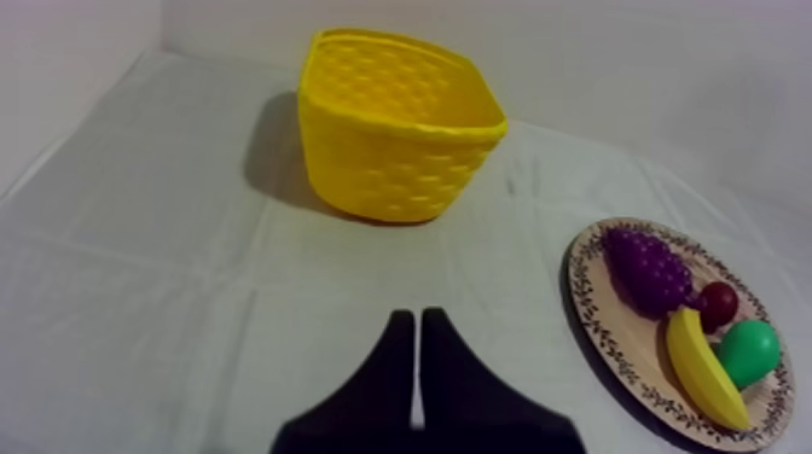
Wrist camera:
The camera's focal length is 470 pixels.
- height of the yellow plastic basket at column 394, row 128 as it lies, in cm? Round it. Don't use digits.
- Eleven centimetres.
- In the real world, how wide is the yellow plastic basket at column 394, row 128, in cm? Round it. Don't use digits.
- Seventeen centimetres.
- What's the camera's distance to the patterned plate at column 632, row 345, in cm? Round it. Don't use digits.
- Thirty-nine centimetres.
